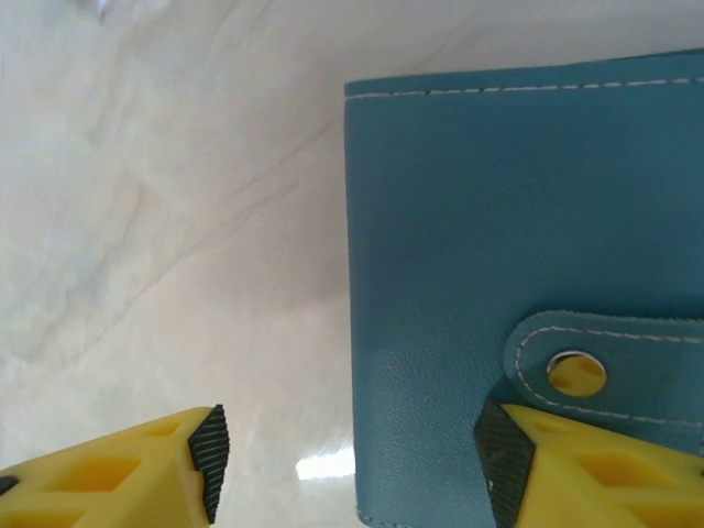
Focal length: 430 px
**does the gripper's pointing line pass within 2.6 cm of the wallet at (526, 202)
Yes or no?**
No

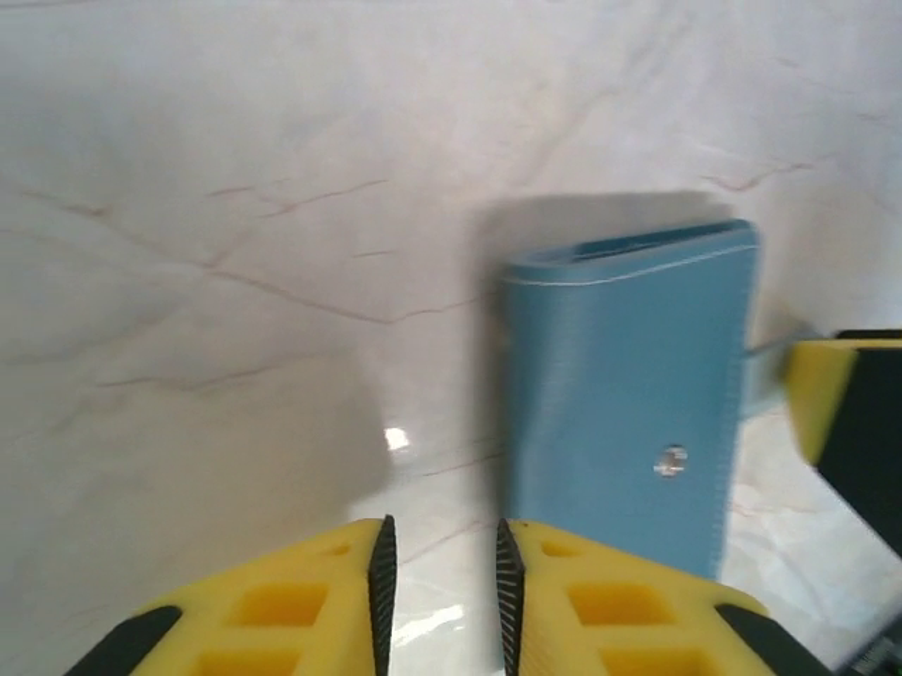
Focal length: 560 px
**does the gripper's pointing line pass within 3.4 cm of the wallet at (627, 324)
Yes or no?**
No

